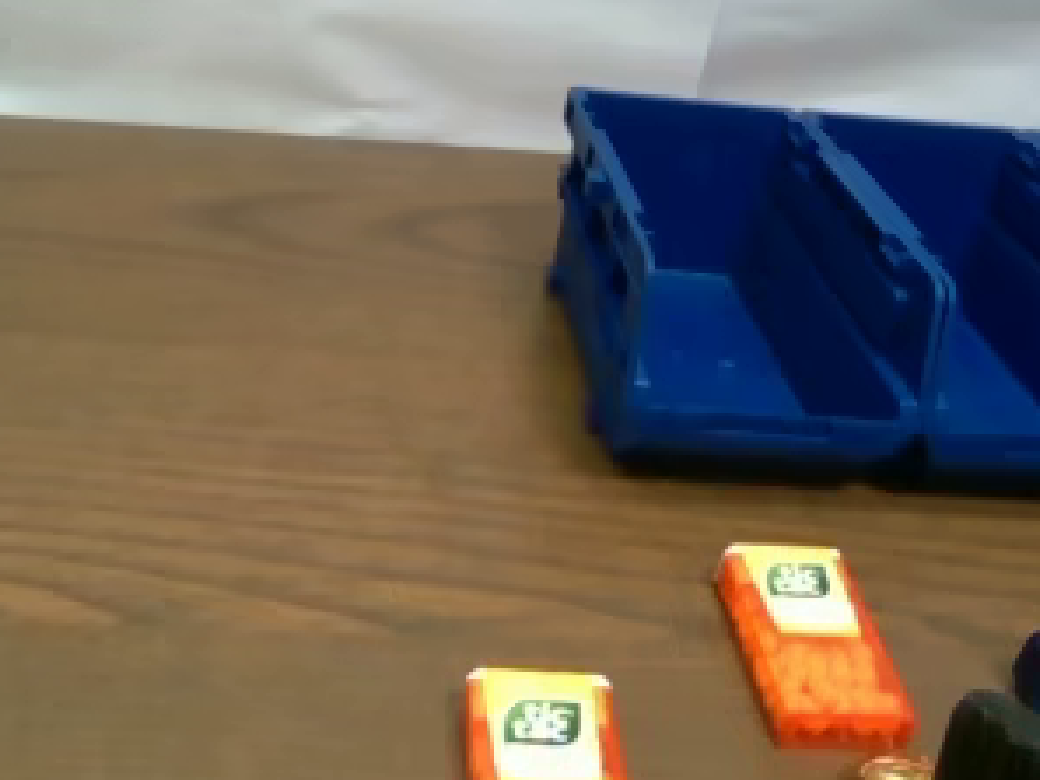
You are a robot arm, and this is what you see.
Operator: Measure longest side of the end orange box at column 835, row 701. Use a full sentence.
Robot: Tip to tip, the end orange box at column 835, row 701 measures about 6.3 cm.
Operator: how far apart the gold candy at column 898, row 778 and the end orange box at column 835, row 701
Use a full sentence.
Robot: Measured point to point, the gold candy at column 898, row 778 and the end orange box at column 835, row 701 are 2.4 cm apart.
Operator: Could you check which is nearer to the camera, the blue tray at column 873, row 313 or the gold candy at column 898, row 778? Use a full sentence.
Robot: In the depth comparison of the blue tray at column 873, row 313 and the gold candy at column 898, row 778, the closer one is the gold candy.
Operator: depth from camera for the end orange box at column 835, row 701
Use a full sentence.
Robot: The photo places the end orange box at column 835, row 701 at a depth of 30.7 cm.
